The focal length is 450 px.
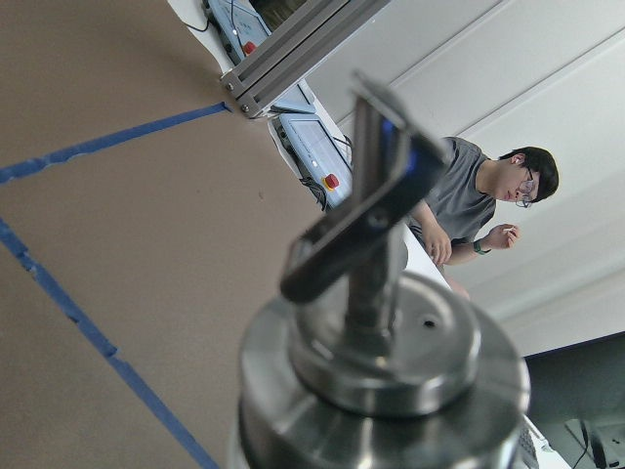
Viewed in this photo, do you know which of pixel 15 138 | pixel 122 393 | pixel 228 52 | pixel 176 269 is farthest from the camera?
pixel 228 52

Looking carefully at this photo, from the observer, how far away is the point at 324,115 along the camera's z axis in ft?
4.046

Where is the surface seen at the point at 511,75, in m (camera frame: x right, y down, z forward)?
(0.954, -0.760, 2.180)

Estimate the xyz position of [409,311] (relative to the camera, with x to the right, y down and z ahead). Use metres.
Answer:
(0.031, 0.025, 0.144)

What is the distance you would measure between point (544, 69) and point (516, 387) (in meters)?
2.404

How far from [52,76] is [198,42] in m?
0.277

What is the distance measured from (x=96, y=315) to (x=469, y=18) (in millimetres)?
2295

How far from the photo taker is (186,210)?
40.8 centimetres

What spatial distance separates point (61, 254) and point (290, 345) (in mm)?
213

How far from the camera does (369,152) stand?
121 millimetres

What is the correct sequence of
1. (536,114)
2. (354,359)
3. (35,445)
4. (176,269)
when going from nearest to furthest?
(354,359), (35,445), (176,269), (536,114)

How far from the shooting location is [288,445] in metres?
0.119

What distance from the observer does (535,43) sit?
2.103 metres

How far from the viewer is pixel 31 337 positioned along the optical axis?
0.812 feet

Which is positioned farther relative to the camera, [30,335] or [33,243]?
[33,243]

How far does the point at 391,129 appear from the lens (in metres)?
0.116

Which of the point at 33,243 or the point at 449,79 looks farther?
the point at 449,79

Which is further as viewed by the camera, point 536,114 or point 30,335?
point 536,114

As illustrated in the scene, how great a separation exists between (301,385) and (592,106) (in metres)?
2.507

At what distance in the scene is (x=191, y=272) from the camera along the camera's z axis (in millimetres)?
375

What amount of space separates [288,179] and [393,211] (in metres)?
0.500

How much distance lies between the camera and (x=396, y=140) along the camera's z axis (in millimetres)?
116

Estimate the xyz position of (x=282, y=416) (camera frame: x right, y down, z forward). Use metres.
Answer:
(-0.009, 0.051, 0.125)
